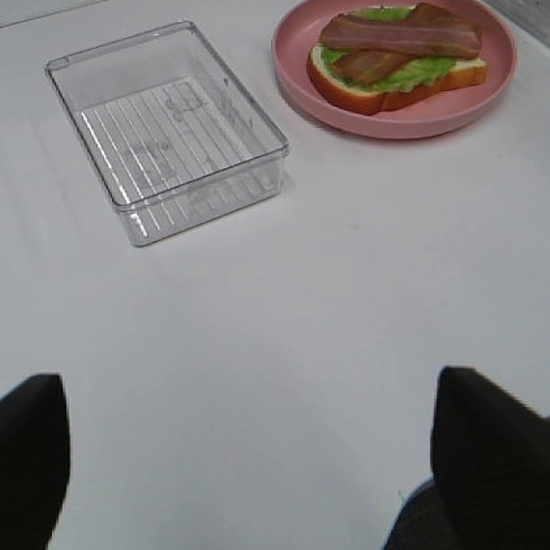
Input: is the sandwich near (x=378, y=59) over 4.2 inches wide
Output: yes
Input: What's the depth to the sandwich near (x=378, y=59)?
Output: 54.7 centimetres
